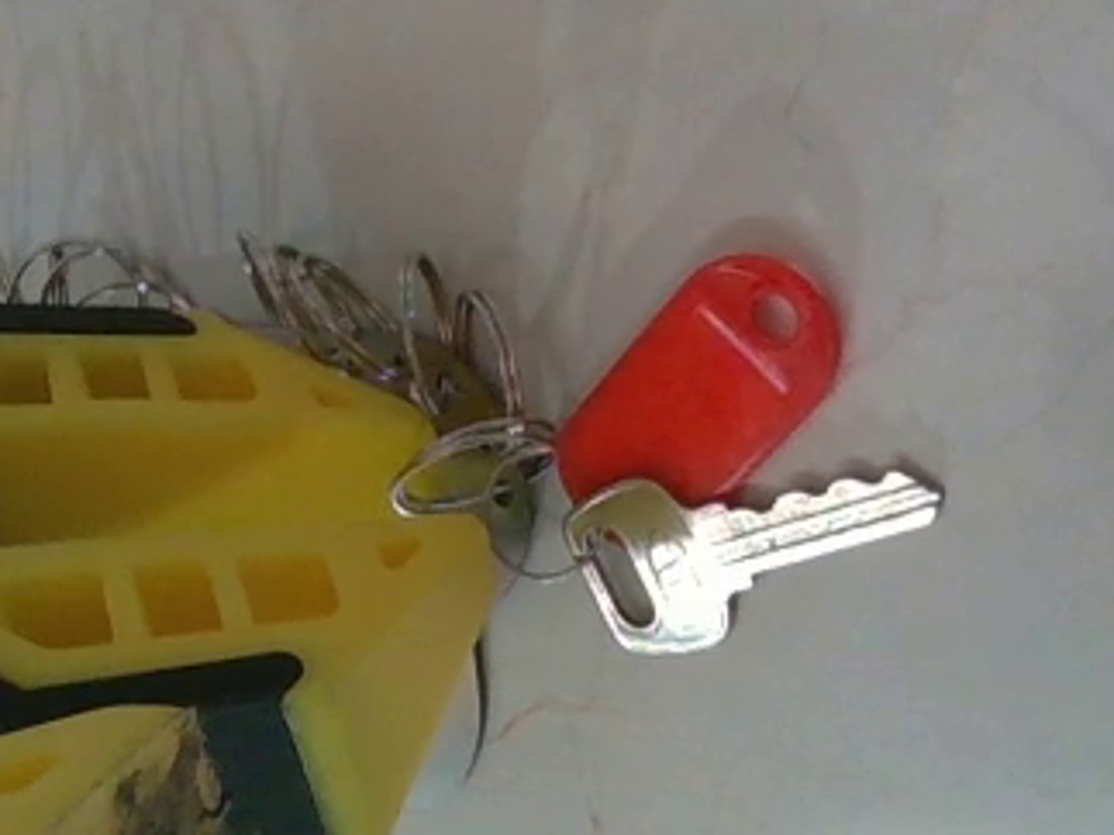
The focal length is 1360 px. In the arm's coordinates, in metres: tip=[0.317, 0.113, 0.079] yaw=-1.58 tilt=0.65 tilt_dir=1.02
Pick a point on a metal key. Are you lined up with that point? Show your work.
Metal key: at (691, 560)
Going straight down, the gripper lands at: (1057, 522)
Gap right in the image ≈ -0.047 m
Gap up in the image ≈ -0.013 m
Image right, in the arm's axes = (cos(yaw), sin(yaw)) = (cos(-1.58), sin(-1.58)) = (-0.009, -1.000)
Image up, in the arm's axes = (-sin(yaw), cos(yaw)) = (1.000, -0.009)
Move = gap right · image right + gap up · image up = -0.047 · (-0.009, -1.000) + (-0.013) · (1.000, -0.009) = (-0.013, 0.047) m
New position = tip + move = (0.317, 0.113) + (-0.013, 0.047) = (0.304, 0.160) m
Distance to move = √((-0.013)² + 0.047²) = 0.049 m
Lined up (within 0.02 m)? 0.049 ≥ 0.02, so no
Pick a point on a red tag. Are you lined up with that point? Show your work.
Red tag: at (729, 364)
Going straight down, the gripper lands at: (1057, 522)
Gap right in the image ≈ -0.039 m
Gap up in the image ≈ 0.014 m
Image right, in the arm's axes = (cos(yaw), sin(yaw)) = (cos(-1.58), sin(-1.58)) = (-0.009, -1.000)
Image up, in the arm's axes = (-sin(yaw), cos(yaw)) = (1.000, -0.009)
Move = gap right · image right + gap up · image up = -0.039 · (-0.009, -1.000) + 0.014 · (1.000, -0.009) = (0.014, 0.039) m
New position = tip + move = (0.317, 0.113) + (0.014, 0.039) = (0.331, 0.152) m
Distance to move = √(0.014² + 0.039²) = 0.041 m
Lined up (within 0.02 m)? 0.041 ≥ 0.02, so no
